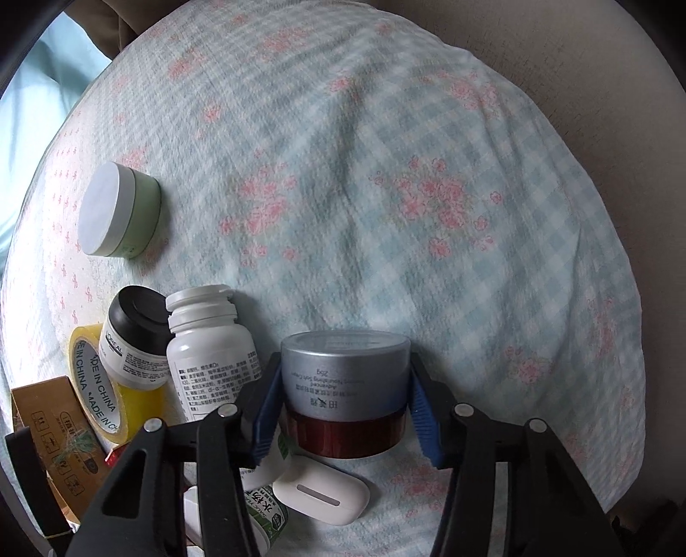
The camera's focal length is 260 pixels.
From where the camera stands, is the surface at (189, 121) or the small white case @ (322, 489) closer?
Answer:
The small white case @ (322, 489).
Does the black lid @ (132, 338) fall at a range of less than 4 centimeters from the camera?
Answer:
No.
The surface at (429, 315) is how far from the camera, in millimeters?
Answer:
125 millimeters.
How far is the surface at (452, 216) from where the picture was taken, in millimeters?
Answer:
123 millimeters.
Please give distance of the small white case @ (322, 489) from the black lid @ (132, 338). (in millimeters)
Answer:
132 millimeters.
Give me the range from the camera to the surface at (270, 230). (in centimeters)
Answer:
13.4 centimeters.
